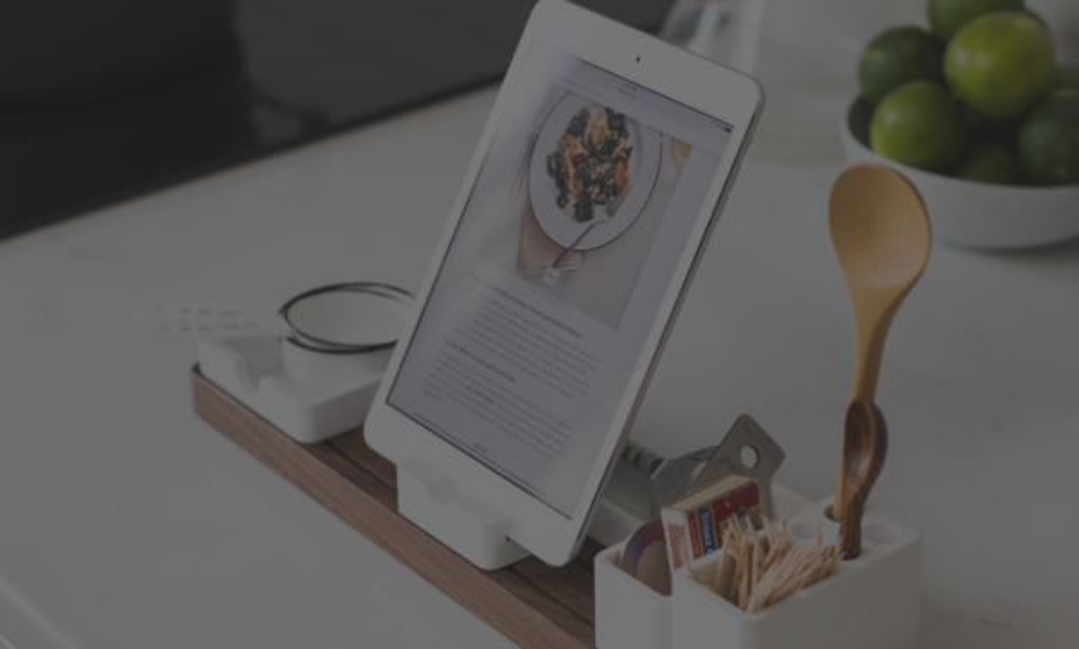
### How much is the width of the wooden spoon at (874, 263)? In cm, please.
3.4

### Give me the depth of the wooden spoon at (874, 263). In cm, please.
72.1

